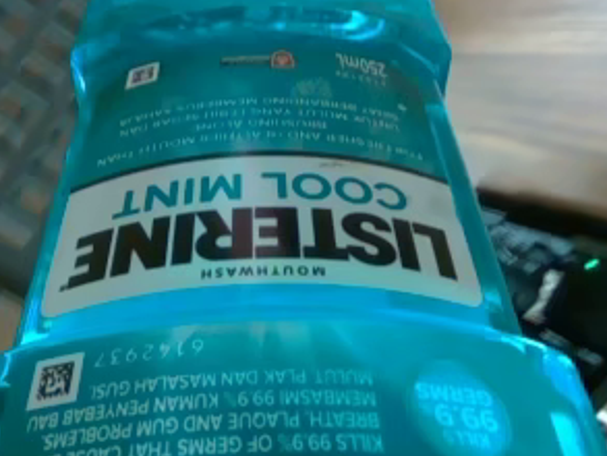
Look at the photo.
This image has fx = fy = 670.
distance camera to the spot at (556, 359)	8 cm
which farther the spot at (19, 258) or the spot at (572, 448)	The spot at (19, 258)
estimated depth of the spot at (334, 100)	9 cm
